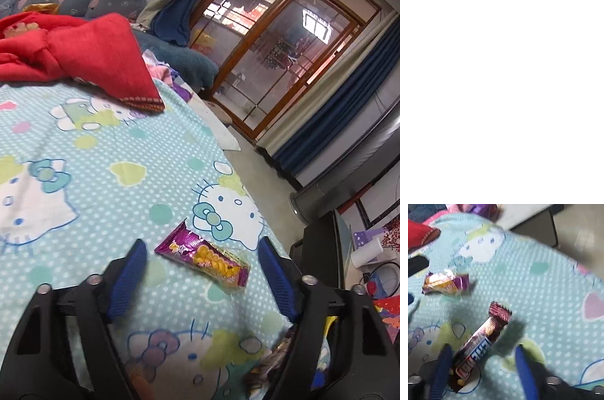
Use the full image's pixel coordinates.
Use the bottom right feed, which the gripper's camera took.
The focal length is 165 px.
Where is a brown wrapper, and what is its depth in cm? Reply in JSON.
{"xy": [478, 346], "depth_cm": 12.1}
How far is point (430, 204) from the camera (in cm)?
175.6
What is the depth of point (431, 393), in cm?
7.4
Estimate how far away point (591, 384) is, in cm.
8.3
